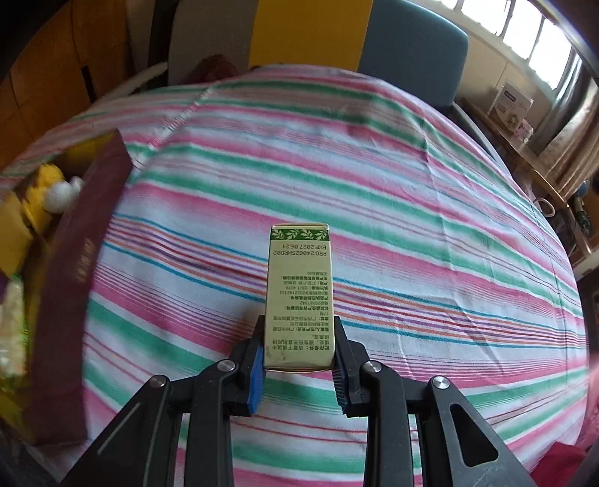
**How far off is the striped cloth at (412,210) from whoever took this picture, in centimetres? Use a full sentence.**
From the lens, the striped cloth at (412,210) is about 22 centimetres away.

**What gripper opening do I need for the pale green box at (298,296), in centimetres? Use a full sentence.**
The pale green box at (298,296) has a width of 3 centimetres.

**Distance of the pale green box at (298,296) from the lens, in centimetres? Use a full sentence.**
The distance from the camera to the pale green box at (298,296) is 10 centimetres.

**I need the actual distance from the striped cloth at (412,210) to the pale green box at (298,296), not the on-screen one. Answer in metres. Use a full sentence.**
Between the striped cloth at (412,210) and the pale green box at (298,296), the distance is 0.18 metres.

